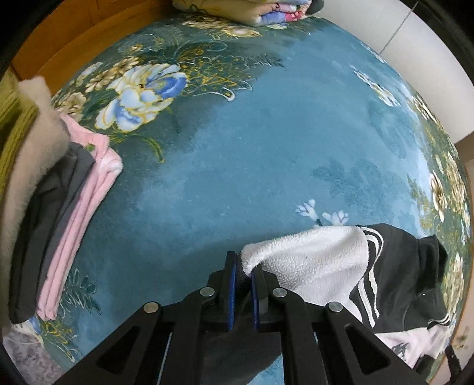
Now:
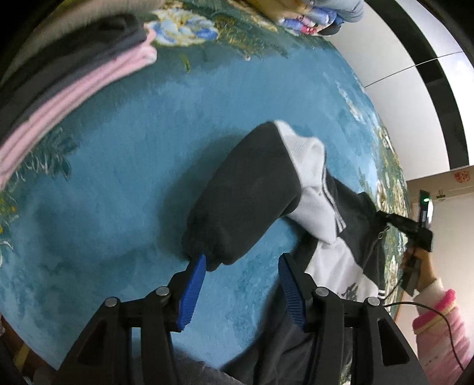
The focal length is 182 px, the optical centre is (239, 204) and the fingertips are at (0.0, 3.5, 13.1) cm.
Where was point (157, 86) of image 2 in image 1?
[136, 199]
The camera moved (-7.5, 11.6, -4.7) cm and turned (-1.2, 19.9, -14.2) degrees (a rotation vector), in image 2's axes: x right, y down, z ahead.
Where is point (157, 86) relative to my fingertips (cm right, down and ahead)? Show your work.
In image 1: (136, 199)
Lens distortion: significant, but it mostly cancels in the depth
With the camera's turn undone = (136, 199) rotated by (1.2, -19.9, 14.2) degrees = (34, 150)
Parallax in x = 34 - 157 = -123 px
Pixels from centre = 34 - 239 = -205 px
Depth = (focal length · move right - pixels from centre · move ahead) / parallax = (182 · (-7.5) - (-205) · (-4.7)) / (-123) = (-1365 - 963.5) / (-123) = -2328.5 / (-123) = 18.9 cm
Right of the camera ≈ -11.1 cm
Down from the camera ≈ -16.0 cm
From the fingertips = (right, down, depth) - fingertips = (-11.1, -16.0, 18.9) - (0.0, 3.5, 13.1) = (-11.1, -19.5, 5.8) cm
Between the fingers? no
